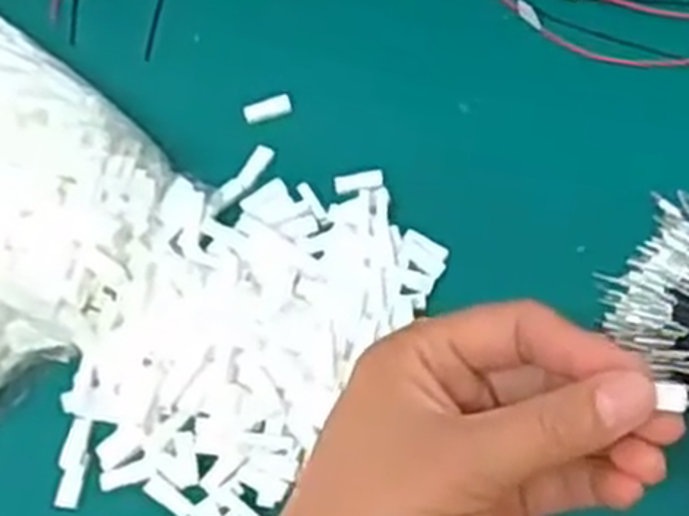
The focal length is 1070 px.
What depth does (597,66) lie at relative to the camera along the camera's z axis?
468 mm

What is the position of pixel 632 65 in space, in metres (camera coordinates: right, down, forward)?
(0.129, -0.087, 0.467)

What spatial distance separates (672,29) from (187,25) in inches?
8.80

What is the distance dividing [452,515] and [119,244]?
202mm

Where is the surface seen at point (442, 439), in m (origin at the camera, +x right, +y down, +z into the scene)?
(0.027, 0.048, 0.286)

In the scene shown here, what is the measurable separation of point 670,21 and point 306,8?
169mm

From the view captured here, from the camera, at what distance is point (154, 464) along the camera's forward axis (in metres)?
0.418

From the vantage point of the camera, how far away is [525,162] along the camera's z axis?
45.6 centimetres

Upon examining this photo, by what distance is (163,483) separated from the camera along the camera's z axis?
0.417 m

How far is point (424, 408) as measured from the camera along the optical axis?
295 millimetres

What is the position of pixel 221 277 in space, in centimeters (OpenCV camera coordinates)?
(-4.4, 0.7, 43.3)

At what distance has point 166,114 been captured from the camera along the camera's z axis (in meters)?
0.491

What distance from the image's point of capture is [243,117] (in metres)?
0.482

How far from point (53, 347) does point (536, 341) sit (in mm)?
204

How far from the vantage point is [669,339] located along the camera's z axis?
39.6 cm

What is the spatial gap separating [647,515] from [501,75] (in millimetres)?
203

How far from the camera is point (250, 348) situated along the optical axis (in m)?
0.417
